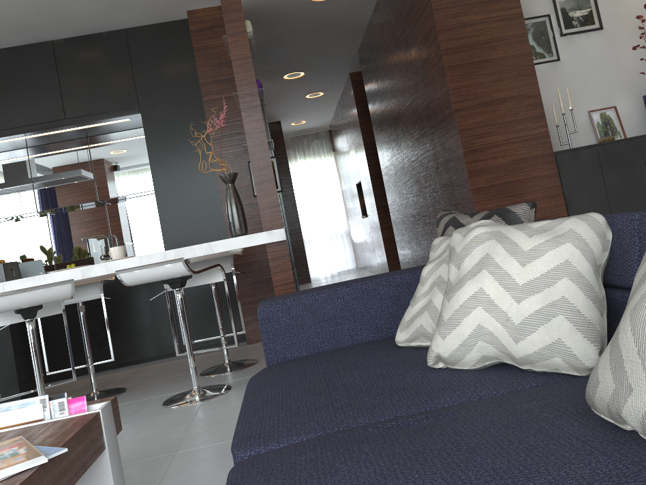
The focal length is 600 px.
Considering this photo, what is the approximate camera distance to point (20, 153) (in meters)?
4.99

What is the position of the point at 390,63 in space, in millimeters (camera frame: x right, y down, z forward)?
(569, -1497, 4946)

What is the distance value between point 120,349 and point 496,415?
394cm

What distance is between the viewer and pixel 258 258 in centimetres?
450

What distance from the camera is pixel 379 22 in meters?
5.05

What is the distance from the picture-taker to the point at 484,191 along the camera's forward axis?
11.8 feet

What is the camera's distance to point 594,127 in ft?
13.3

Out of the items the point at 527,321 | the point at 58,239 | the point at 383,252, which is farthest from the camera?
the point at 383,252

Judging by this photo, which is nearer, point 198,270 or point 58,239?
point 198,270

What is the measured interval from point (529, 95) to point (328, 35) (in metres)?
2.60

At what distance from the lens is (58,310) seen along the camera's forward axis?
3.24m

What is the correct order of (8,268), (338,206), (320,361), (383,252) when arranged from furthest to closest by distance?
1. (338,206)
2. (383,252)
3. (8,268)
4. (320,361)

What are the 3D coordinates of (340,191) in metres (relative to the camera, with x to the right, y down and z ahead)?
(0.31, -0.91, 10.62)

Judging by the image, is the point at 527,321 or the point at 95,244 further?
the point at 95,244

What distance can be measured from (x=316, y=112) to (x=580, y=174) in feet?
19.6

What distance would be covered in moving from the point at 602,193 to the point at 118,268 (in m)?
2.84

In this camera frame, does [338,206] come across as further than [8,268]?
Yes

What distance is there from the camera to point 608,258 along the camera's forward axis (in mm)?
1376

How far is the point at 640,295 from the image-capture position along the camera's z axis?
860 mm

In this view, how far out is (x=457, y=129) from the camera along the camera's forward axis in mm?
3589

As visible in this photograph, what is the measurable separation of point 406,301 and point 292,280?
3.65 feet

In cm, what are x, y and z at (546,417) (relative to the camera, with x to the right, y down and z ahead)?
(38, 29, 104)

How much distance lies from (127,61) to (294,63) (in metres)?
2.24
